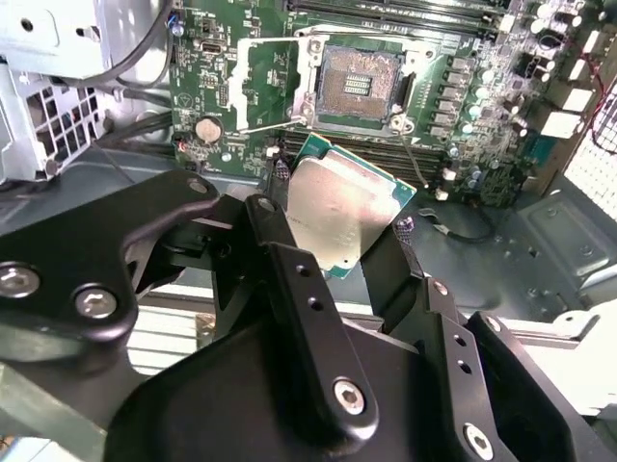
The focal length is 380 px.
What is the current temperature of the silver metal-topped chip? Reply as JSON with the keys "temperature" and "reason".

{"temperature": null, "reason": "A photo can't show how hot or cold the chip is."}

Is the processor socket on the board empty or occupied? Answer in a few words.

It is empty.

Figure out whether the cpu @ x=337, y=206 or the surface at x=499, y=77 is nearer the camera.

The cpu @ x=337, y=206 is nearer the lens.

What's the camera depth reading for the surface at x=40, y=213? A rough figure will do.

Looks like 267 millimetres.

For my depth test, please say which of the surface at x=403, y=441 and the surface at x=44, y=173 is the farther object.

The surface at x=44, y=173, it's more distant.

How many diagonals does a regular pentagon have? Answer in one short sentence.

A regular pentagon has five diagonals.

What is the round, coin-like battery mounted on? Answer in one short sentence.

The round battery is mounted on the green circuit board.

